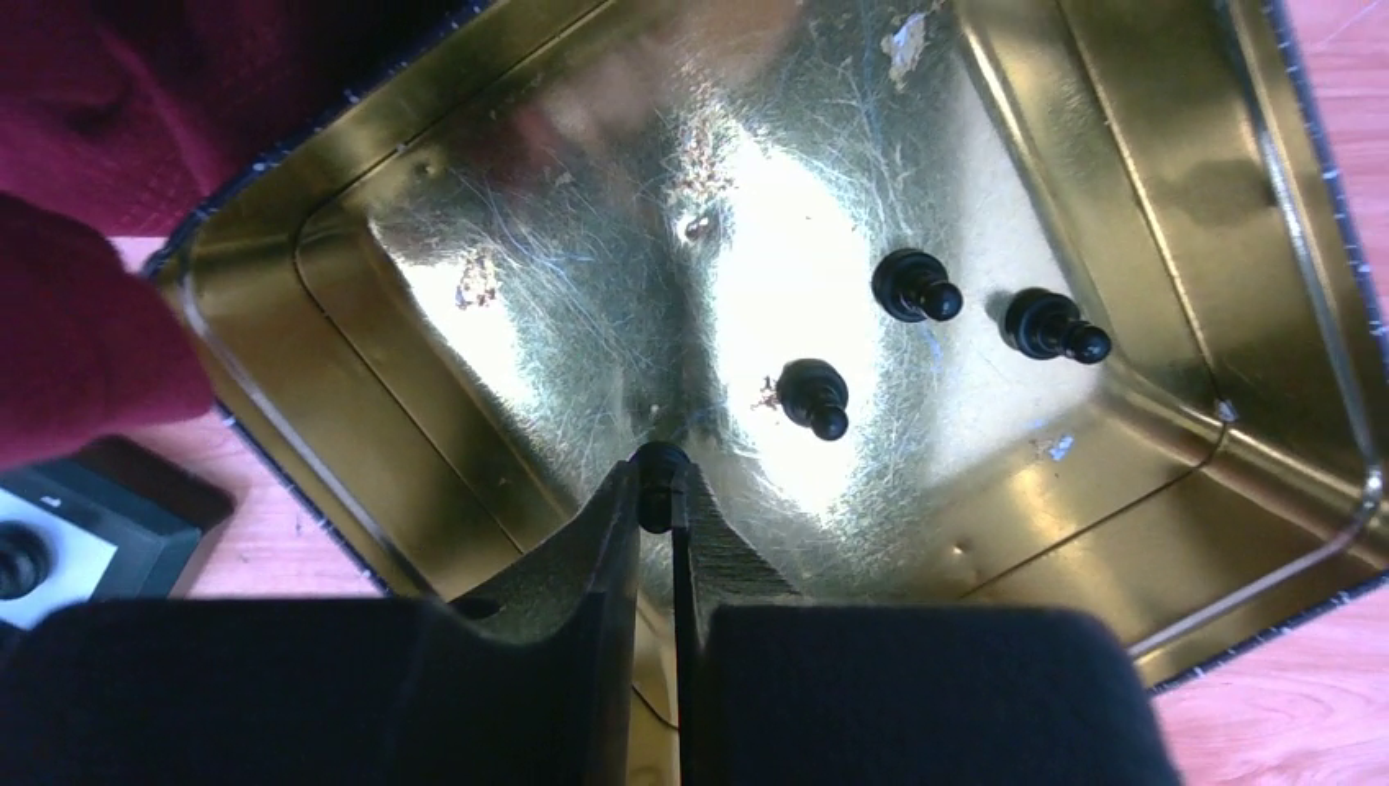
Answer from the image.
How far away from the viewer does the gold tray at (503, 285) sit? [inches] I'd estimate 6.3 inches.
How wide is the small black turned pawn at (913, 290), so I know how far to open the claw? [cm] Best guess: 1.5 centimetres.
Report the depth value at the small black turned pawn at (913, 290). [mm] Estimated at 151 millimetres.
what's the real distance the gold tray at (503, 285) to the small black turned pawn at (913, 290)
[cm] About 9.0 centimetres apart.
